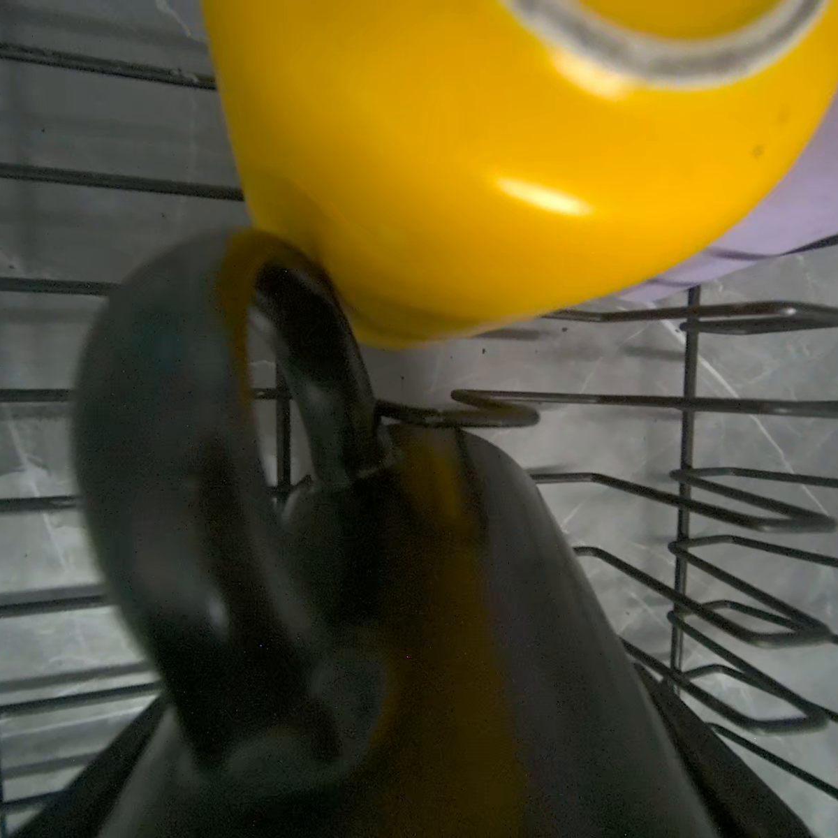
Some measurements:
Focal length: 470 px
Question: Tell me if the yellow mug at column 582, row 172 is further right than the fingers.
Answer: yep

